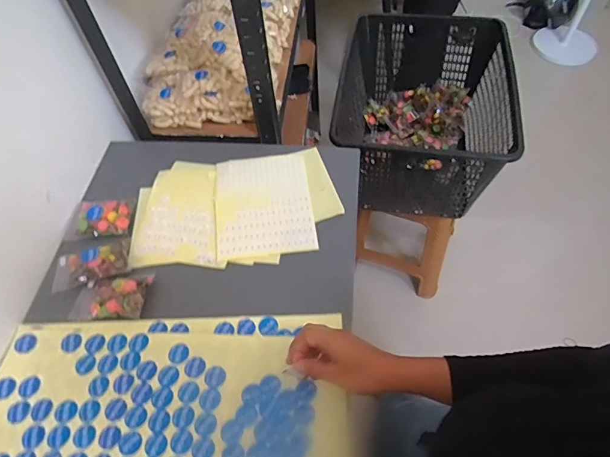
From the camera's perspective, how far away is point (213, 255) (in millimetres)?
691

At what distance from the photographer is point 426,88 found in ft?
4.078

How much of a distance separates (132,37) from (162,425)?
2.460 feet

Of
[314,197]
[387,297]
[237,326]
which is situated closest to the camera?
[237,326]

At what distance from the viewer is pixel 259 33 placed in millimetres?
703

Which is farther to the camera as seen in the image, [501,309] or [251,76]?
[501,309]

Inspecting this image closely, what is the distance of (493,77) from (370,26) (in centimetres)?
35.9

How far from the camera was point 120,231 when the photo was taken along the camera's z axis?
71.3 centimetres

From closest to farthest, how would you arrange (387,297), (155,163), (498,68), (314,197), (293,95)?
(314,197) < (155,163) < (498,68) < (293,95) < (387,297)

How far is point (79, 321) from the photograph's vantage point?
63.9 centimetres

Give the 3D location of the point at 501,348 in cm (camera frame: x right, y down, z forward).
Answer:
(74.6, 45.7, 160.2)

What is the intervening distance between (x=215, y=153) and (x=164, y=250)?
0.217 metres

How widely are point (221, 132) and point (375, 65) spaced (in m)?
0.594

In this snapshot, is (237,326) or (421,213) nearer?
(237,326)

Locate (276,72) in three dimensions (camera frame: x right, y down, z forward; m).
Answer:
(-0.062, -0.341, 0.944)

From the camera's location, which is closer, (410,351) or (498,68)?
(498,68)

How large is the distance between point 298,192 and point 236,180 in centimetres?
11.4

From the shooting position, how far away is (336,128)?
4.256ft

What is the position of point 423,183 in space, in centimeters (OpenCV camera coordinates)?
(29.2, -11.1, 104.5)

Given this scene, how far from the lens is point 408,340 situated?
164.2cm

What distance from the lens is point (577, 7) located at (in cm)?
187.3

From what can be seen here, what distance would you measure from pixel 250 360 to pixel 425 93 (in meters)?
0.966

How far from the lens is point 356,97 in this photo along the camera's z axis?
128.2cm
